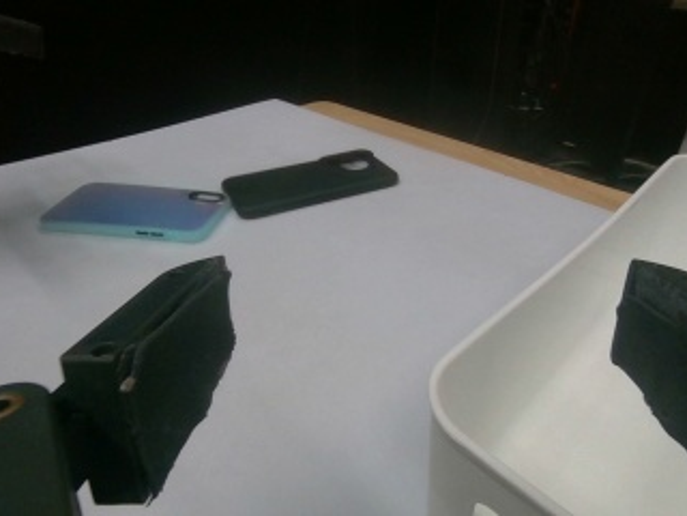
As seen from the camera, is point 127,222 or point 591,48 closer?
point 127,222

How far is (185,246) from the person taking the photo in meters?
0.386

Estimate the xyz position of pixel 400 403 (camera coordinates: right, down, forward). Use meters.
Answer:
(0.031, 0.078, 0.250)

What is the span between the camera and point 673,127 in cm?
185.5

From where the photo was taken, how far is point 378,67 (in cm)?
164.5

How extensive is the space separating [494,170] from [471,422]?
411 mm

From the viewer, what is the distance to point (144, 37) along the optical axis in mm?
1129

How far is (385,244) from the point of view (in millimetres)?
379

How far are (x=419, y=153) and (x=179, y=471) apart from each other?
0.413 metres

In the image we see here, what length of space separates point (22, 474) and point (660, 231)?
13.72 inches

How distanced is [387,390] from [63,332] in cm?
20.9

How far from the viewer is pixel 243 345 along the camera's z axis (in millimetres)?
291

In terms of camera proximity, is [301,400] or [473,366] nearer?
[473,366]

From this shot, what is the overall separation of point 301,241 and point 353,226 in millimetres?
48

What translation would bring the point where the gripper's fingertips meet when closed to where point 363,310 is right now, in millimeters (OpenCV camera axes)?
(-2, 29, 202)

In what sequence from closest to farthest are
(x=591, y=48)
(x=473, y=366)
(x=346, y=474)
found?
(x=473, y=366), (x=346, y=474), (x=591, y=48)

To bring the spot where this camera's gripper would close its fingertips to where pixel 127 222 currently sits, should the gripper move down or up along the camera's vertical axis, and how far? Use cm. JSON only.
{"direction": "up", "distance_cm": 3.6}

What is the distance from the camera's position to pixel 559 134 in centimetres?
209.1

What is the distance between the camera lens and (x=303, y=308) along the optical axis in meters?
0.317

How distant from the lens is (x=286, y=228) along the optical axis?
0.402m

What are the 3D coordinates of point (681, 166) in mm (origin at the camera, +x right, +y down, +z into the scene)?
(213, -58, 278)

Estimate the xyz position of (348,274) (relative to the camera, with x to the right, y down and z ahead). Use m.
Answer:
(0.005, 0.012, 0.347)

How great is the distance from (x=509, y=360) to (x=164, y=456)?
148 millimetres

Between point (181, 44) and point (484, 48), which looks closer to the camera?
point (181, 44)

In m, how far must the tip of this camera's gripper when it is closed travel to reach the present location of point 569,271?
0.118

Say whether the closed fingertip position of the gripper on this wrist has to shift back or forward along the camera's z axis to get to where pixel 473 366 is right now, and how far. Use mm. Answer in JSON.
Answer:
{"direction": "forward", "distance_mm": 49}

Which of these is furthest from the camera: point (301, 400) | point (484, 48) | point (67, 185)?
point (484, 48)
